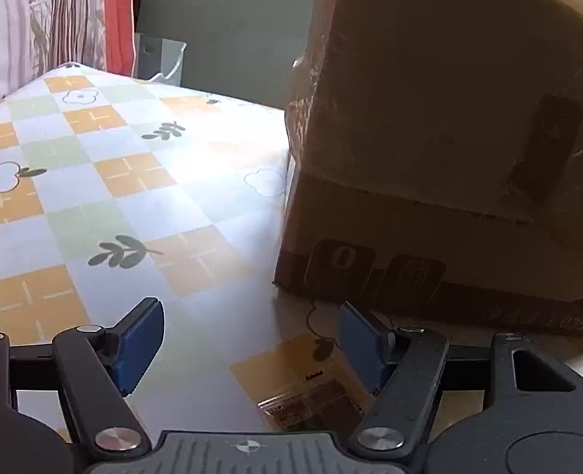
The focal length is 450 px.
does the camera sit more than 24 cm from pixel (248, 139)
Yes.
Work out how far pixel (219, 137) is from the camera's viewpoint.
I'd estimate 41.3 cm.
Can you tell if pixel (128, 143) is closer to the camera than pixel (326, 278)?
No.
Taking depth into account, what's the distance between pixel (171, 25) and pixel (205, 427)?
Around 139.7 cm, point to point.
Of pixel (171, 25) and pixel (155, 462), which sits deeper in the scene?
Pixel (171, 25) is deeper.
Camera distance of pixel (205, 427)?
19.8 cm, roughly.
